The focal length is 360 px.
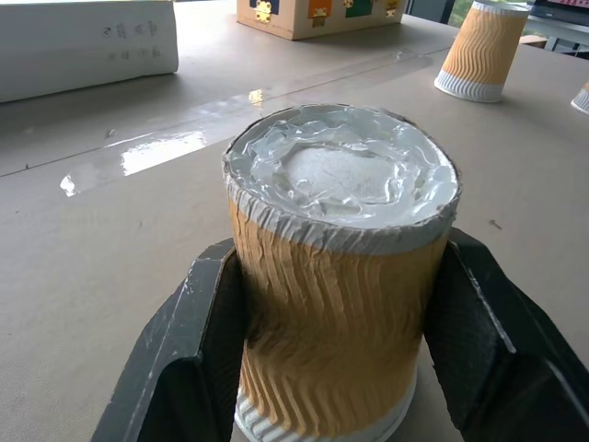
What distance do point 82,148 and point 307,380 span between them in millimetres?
214

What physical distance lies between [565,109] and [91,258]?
46.4cm

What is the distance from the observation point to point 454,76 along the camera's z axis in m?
0.378

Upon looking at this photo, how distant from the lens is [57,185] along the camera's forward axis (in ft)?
0.635

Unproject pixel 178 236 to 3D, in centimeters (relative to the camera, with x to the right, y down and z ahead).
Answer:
(-5.5, 0.6, 17.2)

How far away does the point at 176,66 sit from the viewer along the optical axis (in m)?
0.350

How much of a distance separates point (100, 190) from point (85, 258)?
0.054 m

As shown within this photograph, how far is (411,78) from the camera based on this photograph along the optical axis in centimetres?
41.6

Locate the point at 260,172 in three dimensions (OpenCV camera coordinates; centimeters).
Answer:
(-0.7, -1.1, 7.9)

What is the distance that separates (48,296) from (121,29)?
0.820ft

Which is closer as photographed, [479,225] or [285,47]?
[479,225]

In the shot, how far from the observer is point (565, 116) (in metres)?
0.369

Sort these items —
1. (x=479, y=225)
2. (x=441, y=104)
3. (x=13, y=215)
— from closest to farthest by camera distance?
(x=13, y=215)
(x=479, y=225)
(x=441, y=104)

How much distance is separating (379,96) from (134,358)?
352 millimetres

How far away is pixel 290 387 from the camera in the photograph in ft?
0.277

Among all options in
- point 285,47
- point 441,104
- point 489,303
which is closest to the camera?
point 489,303

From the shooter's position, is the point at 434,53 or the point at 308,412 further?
the point at 434,53

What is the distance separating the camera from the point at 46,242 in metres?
0.158

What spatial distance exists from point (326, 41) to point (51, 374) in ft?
1.673

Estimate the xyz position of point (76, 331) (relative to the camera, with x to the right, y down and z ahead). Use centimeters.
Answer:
(-7.5, 3.8, 12.5)

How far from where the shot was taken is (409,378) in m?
0.097

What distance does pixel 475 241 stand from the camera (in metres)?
0.081

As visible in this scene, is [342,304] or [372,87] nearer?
[342,304]
